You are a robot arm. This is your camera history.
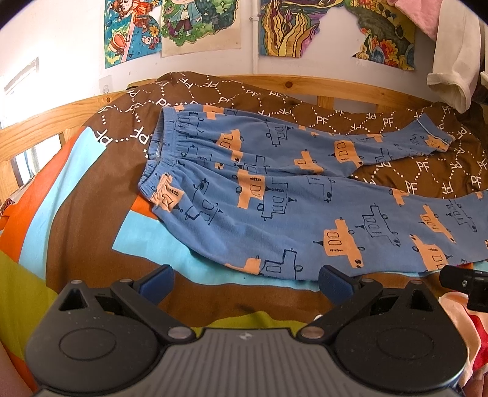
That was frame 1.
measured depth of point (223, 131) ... 36.3 cm
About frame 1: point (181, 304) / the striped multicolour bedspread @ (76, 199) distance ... 15.2 cm
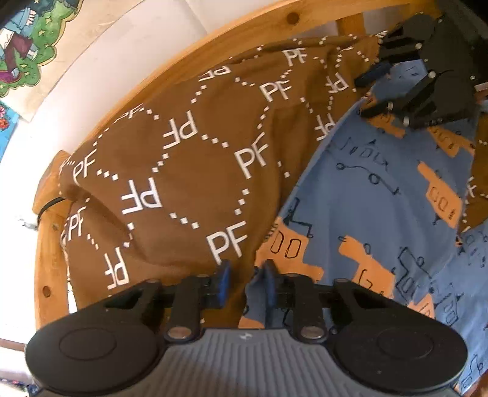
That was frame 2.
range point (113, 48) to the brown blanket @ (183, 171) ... 25.3 cm
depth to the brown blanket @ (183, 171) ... 15.9 cm
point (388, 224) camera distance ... 17.8 cm
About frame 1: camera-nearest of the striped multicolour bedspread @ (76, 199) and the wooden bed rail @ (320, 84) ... The striped multicolour bedspread
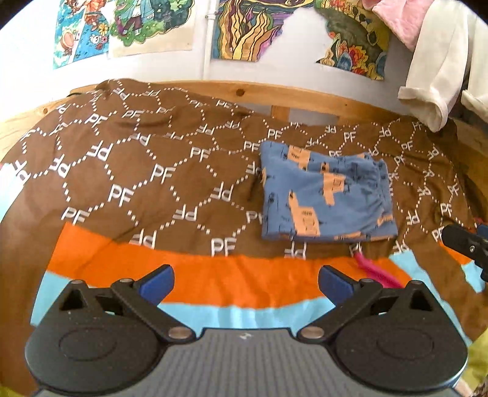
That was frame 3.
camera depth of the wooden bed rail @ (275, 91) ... 47.0 cm
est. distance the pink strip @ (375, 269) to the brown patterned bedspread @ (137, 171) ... 31.7 cm
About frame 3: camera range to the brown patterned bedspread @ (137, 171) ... 25.3 cm
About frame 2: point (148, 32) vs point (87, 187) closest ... Point (87, 187)
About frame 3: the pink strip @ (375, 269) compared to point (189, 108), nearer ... The pink strip @ (375, 269)
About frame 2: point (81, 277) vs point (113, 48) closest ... Point (81, 277)
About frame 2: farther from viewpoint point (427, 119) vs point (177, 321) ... Point (427, 119)
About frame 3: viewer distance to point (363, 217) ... 28.6 cm
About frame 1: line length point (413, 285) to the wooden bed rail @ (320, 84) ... 60.1 cm
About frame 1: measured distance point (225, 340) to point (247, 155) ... 32.9 cm
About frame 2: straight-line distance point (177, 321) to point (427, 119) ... 24.2 cm
